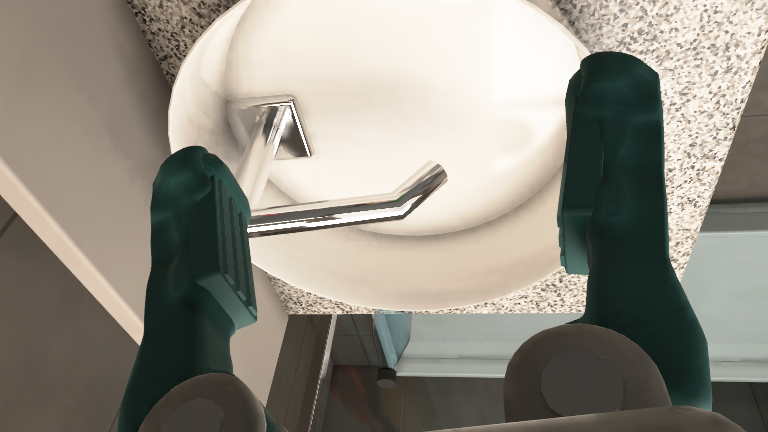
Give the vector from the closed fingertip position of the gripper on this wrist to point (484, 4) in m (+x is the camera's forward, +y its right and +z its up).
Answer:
(0.441, 0.101, 0.200)

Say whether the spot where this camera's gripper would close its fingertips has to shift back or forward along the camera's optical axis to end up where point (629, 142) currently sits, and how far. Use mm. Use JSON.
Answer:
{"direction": "back", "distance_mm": 31}

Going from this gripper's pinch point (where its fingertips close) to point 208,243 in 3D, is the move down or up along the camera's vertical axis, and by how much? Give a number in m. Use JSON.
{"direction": "down", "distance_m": 0.022}

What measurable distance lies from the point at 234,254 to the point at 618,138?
0.239 ft

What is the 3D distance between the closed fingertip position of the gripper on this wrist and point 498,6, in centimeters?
49.7

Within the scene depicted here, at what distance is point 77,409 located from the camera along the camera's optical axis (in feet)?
3.748

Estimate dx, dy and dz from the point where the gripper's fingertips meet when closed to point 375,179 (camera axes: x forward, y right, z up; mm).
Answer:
(636, -14, 34)

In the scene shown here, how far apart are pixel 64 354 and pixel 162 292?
121.5 centimetres

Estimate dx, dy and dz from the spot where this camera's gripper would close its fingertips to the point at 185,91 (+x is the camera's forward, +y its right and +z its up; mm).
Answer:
(437, -203, 110)

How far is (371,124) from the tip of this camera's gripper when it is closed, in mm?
577

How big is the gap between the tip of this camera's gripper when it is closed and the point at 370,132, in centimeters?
58.5

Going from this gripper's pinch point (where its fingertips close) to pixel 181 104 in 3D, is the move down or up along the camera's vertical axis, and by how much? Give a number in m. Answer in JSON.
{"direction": "up", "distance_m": 0.098}

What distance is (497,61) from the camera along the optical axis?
609 mm

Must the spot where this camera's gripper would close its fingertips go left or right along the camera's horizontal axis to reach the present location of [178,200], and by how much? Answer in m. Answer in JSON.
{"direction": "left", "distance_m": 0.044}

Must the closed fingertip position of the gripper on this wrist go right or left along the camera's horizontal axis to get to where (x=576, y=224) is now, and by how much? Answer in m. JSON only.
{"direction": "right", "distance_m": 0.028}

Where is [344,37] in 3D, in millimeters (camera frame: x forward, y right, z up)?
(606, -44, 197)

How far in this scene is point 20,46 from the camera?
18.38 inches

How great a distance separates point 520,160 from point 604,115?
0.630 metres

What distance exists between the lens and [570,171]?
8.9 centimetres

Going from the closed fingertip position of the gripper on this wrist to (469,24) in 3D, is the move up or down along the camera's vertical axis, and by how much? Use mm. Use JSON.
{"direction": "up", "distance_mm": 186}
